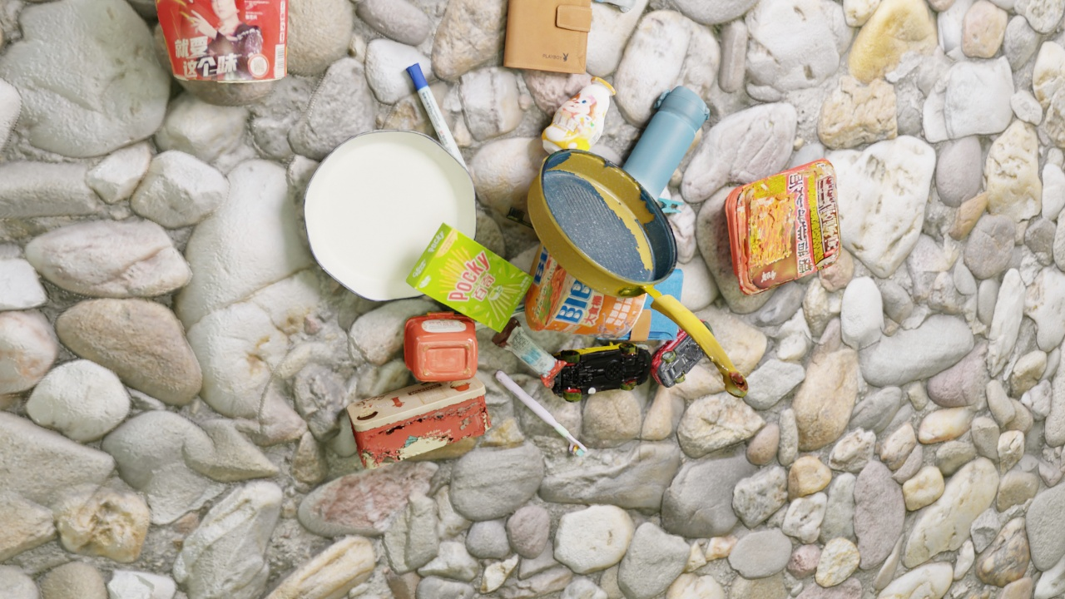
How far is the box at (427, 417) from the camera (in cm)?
96.7
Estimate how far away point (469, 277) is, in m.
0.925
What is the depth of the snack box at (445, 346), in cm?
95.2
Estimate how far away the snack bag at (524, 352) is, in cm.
102.3
